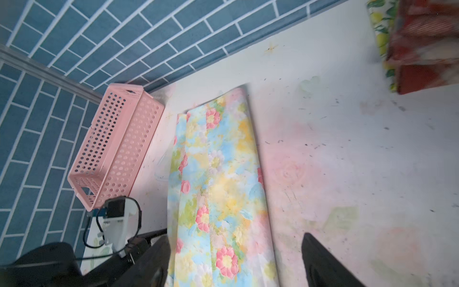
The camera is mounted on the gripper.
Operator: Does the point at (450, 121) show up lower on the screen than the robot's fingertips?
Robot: no
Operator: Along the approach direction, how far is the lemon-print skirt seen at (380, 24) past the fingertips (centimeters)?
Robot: 26.6
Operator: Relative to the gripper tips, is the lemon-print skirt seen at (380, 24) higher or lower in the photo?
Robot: higher
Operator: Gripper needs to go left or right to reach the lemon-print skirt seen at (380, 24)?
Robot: right
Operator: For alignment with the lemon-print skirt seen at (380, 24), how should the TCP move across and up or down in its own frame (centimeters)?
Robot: right 25.0; up 14.1
